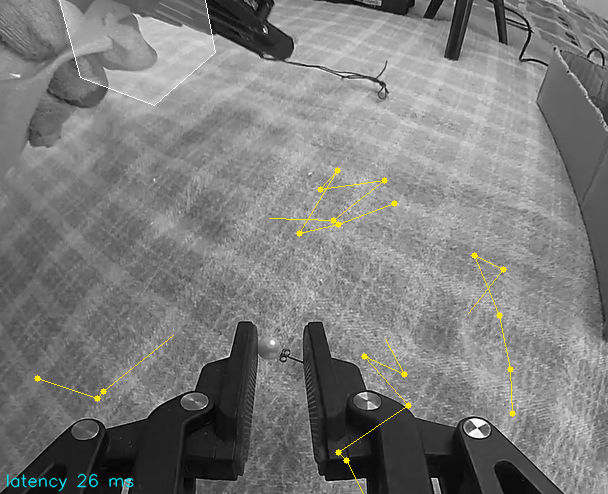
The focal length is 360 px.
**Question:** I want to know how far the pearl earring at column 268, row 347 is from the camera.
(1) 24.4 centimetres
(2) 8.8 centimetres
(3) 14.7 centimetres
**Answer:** (3)

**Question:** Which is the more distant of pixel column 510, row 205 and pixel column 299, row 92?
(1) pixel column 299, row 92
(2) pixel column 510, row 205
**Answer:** (1)

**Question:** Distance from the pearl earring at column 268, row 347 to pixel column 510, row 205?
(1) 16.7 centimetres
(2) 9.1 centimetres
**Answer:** (1)

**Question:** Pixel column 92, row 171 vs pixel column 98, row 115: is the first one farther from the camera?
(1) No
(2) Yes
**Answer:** (1)

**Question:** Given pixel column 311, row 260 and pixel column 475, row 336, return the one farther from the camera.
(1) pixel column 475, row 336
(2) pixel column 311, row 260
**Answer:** (2)

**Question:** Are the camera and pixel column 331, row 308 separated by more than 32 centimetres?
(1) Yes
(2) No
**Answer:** (2)

